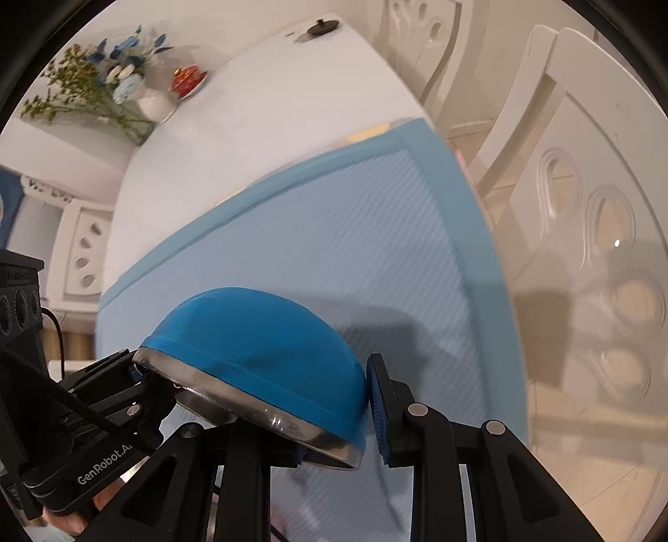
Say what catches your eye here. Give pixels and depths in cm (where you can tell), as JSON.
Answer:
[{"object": "mat", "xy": [355, 249], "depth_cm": 20.3}, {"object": "red dish", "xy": [188, 79]}]

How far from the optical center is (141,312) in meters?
0.305

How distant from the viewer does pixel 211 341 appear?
0.231 ft

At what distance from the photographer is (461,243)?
17.6 cm

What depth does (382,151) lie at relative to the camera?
0.676 feet

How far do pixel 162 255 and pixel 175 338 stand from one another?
1.031 ft

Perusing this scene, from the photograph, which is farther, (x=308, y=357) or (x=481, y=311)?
(x=481, y=311)

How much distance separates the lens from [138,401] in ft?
0.307

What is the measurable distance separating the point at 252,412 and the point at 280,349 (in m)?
0.022

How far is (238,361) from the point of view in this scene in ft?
0.224

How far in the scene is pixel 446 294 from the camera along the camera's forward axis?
0.576 ft

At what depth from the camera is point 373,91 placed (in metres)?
0.238

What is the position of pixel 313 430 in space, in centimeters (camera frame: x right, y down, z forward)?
(-0.7, 4.0, 6.8)

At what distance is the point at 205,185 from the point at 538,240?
0.397 m

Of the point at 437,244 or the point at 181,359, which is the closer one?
the point at 181,359

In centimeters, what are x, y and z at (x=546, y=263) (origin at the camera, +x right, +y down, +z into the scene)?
(16.9, -2.4, 15.6)

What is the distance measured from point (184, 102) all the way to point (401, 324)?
0.768 metres
